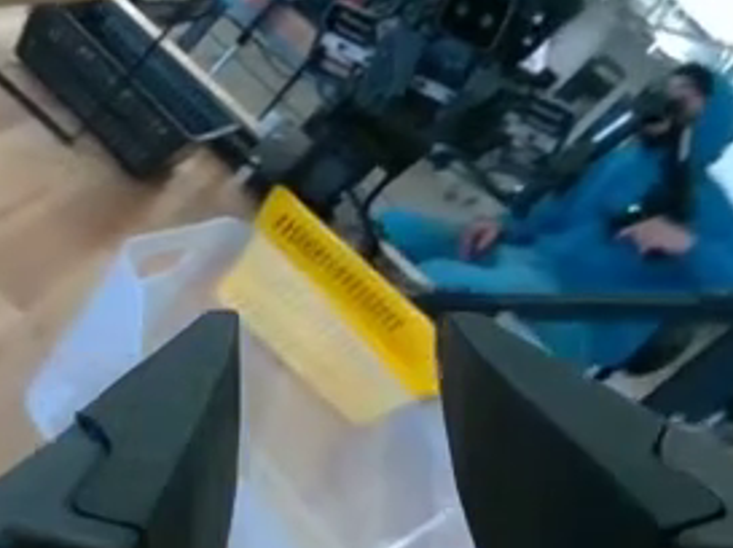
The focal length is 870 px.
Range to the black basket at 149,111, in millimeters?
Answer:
Its depth is about 601 mm.
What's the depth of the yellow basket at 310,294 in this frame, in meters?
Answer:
It's 0.537 m away.
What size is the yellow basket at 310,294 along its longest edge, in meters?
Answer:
close to 0.148 m
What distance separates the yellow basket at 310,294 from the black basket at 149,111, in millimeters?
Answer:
My estimate is 173 mm.
